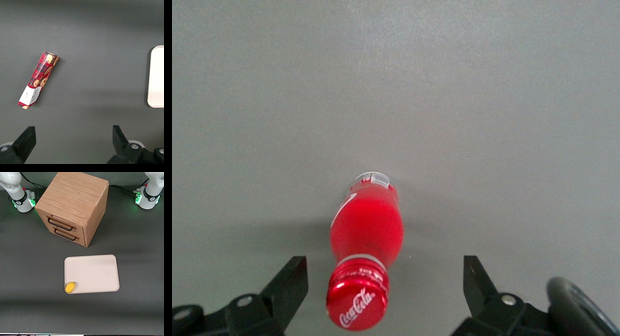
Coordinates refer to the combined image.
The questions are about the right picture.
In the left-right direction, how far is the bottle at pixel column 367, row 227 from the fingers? Estimate: 8 mm to the left.
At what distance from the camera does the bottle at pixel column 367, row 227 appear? 150 mm.
